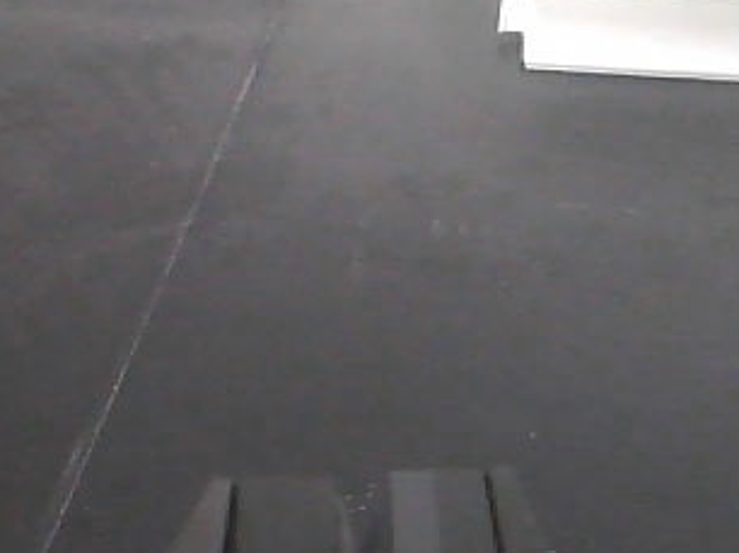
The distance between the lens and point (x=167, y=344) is 40 cm.
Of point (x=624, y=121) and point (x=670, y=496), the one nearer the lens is point (x=670, y=496).
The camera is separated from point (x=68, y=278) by 43 cm.
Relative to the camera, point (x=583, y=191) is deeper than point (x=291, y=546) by 40 cm.
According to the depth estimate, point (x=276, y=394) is 38 cm from the camera.
